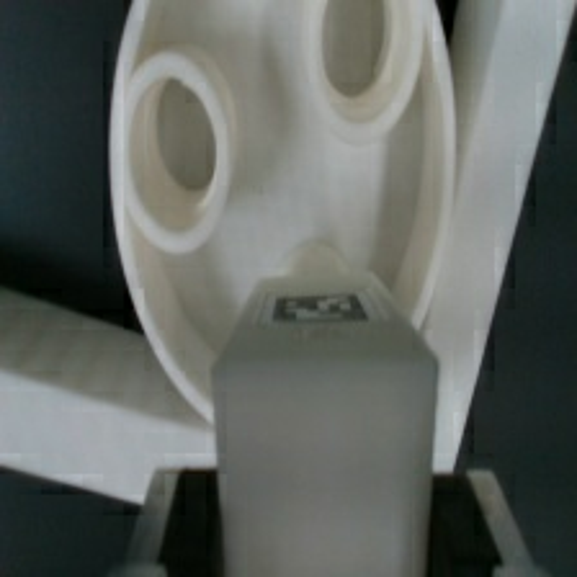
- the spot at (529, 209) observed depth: 15.8 centimetres.
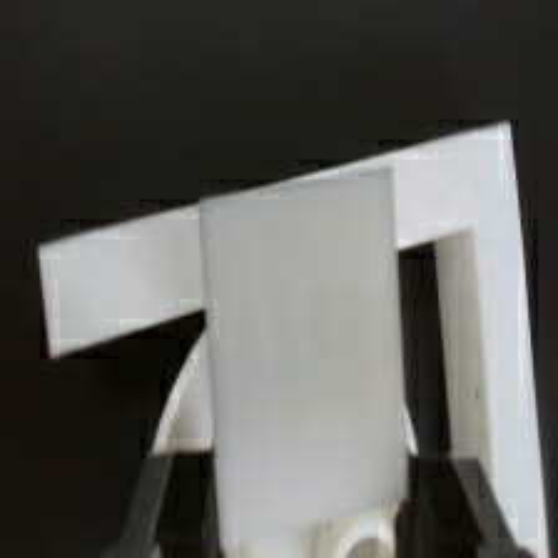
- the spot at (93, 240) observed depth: 12.8 centimetres.
